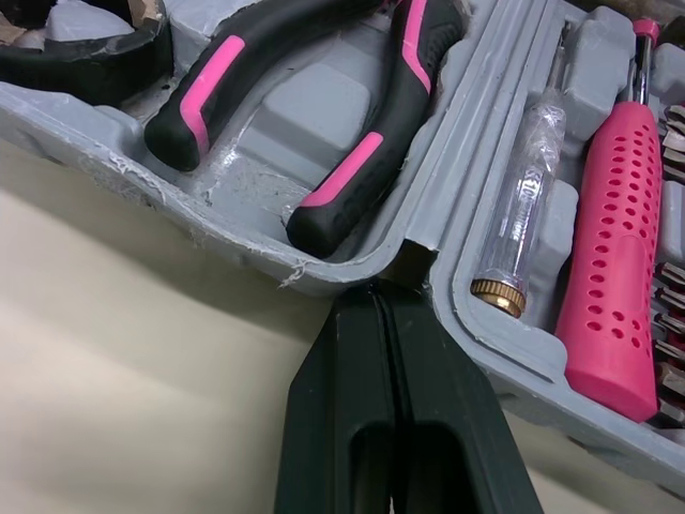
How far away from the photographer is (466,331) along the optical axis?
0.08 metres

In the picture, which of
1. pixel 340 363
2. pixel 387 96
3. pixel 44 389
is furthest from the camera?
pixel 387 96

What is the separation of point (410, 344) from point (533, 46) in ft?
0.39

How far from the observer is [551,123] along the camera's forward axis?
0.12 metres

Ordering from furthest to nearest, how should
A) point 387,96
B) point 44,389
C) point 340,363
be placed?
point 387,96
point 44,389
point 340,363

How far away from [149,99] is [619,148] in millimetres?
133

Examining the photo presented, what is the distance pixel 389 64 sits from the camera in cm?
11.7

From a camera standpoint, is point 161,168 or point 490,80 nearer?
point 161,168

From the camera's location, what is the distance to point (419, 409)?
5.7 centimetres

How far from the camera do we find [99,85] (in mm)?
93

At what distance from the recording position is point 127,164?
0.247ft

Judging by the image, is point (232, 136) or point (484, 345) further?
point (232, 136)

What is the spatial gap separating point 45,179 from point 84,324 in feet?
0.12

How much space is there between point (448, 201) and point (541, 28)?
3.54 inches

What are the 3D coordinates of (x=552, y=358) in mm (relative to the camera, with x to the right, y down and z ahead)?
(44, 21, 87)

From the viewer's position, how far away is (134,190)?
0.08m

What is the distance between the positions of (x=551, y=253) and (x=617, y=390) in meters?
0.04

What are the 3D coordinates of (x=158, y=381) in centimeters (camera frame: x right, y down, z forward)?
(-3.9, 2.6, 8.9)

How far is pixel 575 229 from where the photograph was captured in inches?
4.58

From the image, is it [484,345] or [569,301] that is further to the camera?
[569,301]

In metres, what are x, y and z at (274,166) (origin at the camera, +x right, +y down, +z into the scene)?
(-0.016, -0.022, 0.103)

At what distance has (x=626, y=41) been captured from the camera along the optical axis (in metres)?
0.16

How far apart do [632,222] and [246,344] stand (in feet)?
0.34
